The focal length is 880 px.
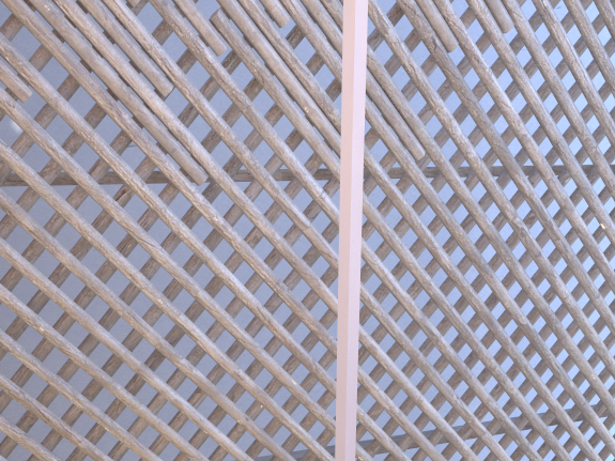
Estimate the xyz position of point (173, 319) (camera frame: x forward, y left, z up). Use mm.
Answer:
(2230, 330, -212)

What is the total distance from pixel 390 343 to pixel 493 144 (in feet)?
4.58

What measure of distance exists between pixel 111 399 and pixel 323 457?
4.17ft

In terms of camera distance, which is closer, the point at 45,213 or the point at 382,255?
the point at 382,255

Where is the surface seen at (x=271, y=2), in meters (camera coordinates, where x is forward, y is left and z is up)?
(2.31, 0.09, 0.48)

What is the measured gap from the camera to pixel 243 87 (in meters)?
3.56

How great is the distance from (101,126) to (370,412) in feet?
4.85

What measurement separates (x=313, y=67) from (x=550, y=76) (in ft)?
2.30

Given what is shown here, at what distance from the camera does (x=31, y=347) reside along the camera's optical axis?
3.31m

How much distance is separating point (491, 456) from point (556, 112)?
3.33 feet

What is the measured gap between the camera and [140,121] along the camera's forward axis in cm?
218

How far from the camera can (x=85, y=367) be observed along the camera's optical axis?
2.13m

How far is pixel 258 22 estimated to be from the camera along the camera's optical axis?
2.30 meters

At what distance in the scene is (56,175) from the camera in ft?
7.06

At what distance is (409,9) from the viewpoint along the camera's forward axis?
2483 millimetres

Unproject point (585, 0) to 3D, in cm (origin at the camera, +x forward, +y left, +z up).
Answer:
(281, -76, 58)

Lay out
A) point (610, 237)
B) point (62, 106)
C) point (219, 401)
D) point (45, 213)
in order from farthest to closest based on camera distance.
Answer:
point (45, 213)
point (610, 237)
point (219, 401)
point (62, 106)

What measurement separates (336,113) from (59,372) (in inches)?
36.8

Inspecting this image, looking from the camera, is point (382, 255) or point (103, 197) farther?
point (382, 255)

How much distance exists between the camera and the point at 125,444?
2.18m

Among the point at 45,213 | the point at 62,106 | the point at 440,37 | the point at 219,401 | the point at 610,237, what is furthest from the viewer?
the point at 45,213

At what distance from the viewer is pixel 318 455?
2.45 meters

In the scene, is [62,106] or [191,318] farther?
[191,318]
